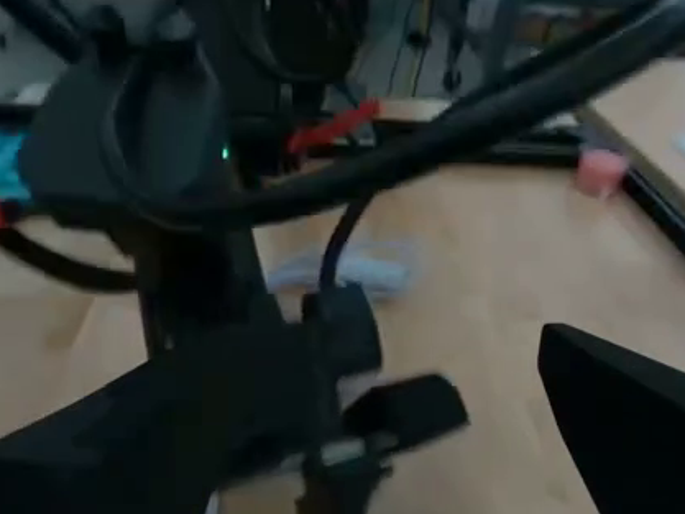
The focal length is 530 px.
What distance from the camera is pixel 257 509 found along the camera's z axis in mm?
282

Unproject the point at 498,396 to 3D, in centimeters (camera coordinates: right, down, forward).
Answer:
(10.2, 9.2, 35.3)

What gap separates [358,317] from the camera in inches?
7.04

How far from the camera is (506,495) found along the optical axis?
0.981 ft

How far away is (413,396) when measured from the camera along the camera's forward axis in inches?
8.64

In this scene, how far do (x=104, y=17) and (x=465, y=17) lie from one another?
237.1 cm

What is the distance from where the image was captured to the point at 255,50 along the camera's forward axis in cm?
25.9

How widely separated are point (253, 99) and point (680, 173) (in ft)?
1.865

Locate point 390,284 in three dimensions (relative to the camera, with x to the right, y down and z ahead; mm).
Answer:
(38, 22, 431)

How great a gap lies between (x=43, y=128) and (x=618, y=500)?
177 mm

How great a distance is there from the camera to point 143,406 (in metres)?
0.069

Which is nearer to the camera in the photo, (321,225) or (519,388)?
(519,388)

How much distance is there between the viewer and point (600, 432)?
0.086m

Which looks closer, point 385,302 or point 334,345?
point 334,345

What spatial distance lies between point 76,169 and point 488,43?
2.271 m

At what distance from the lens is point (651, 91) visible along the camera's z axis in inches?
33.64

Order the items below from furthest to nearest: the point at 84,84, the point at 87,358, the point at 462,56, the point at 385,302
the point at 462,56
the point at 385,302
the point at 87,358
the point at 84,84

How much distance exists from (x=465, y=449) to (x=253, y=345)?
210 millimetres

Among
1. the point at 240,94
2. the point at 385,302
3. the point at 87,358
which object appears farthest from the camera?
the point at 385,302

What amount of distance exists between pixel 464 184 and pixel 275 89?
0.346m

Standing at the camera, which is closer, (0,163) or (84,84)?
(84,84)

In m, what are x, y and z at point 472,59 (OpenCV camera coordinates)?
(0.608, -0.925, 2.500)

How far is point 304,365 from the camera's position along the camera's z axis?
166 mm
